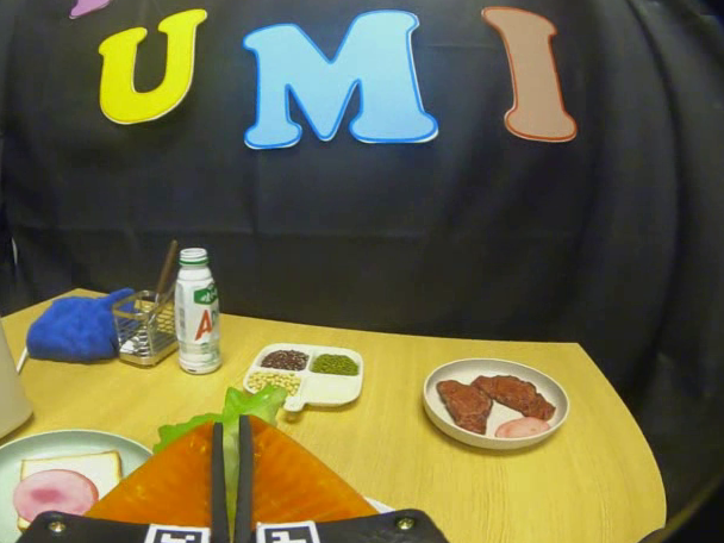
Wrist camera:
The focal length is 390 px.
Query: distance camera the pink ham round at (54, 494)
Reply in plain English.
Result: The camera depth at the pink ham round at (54, 494) is 8.1 inches.
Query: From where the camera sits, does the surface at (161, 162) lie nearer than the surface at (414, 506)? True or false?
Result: False.
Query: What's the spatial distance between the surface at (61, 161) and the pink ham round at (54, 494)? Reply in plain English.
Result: From the surface at (61, 161) to the pink ham round at (54, 494) it is 35.4 inches.
